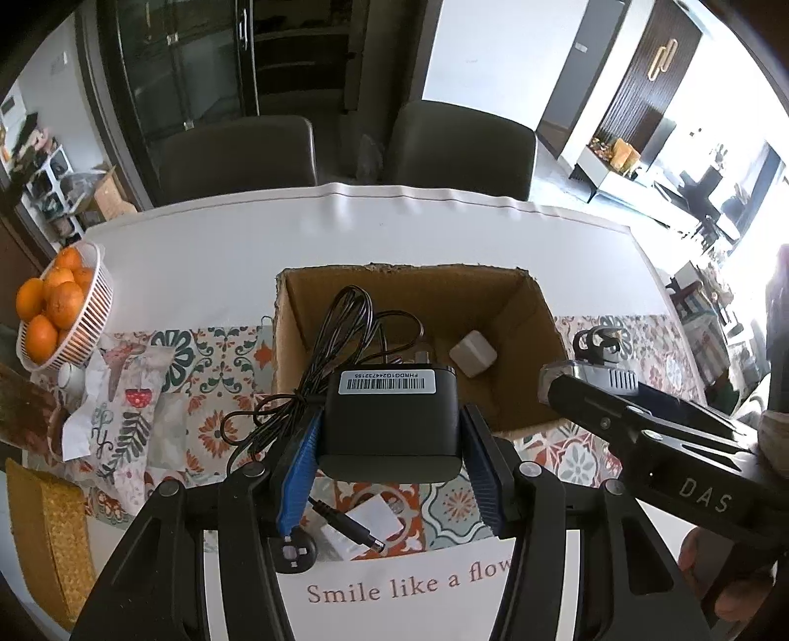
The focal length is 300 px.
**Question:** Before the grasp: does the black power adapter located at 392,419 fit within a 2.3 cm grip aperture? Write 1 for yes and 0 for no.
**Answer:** 0

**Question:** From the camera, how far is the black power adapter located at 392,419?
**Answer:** about 10.4 cm

